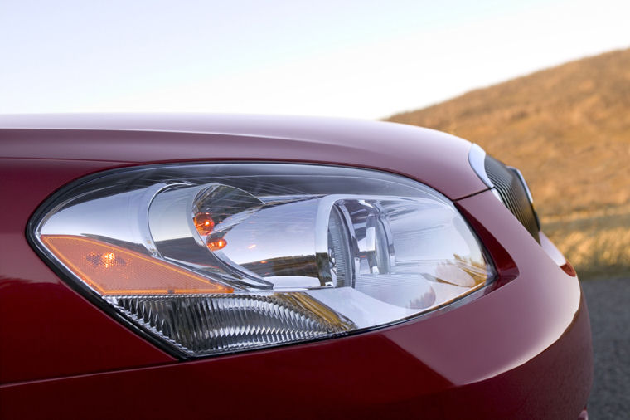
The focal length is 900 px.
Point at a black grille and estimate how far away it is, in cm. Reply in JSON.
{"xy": [513, 194], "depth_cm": 146.7}
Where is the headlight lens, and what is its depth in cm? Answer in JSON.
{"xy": [260, 250], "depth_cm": 112.9}
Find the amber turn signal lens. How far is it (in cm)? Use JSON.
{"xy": [125, 268], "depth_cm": 109.9}
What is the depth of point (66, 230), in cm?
109.9
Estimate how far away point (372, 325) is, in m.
1.109
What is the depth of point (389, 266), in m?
1.167
